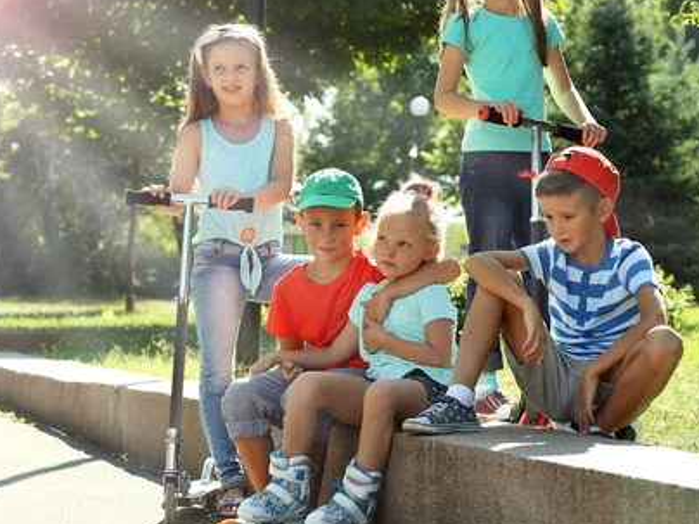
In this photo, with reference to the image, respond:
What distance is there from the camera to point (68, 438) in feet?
28.3

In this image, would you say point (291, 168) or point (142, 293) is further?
point (142, 293)

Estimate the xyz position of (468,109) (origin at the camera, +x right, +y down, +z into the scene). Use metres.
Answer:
(0.47, -0.60, 5.56)

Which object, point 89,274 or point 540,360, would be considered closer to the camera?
point 540,360

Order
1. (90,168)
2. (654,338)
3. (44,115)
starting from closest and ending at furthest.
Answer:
(654,338) < (44,115) < (90,168)

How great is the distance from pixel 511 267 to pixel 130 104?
15.1 m

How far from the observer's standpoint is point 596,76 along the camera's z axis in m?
25.1

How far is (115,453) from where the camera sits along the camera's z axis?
311 inches

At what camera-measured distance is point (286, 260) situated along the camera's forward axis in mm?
5876

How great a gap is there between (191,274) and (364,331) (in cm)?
94

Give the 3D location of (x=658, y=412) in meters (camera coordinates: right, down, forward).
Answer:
(1.51, 0.74, 6.88)

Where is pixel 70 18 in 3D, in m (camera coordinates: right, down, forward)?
(-3.42, -2.99, 17.40)

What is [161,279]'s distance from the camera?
4691 cm

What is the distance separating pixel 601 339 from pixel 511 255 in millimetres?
420

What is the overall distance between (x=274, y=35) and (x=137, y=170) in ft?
30.4

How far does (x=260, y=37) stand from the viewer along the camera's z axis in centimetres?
628

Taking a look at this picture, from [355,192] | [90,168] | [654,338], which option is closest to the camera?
[654,338]

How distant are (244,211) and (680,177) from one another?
20379 millimetres

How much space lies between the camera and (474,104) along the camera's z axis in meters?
5.54

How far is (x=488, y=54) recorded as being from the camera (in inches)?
233

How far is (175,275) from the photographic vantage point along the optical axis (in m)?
47.7

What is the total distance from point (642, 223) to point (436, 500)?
2154 cm
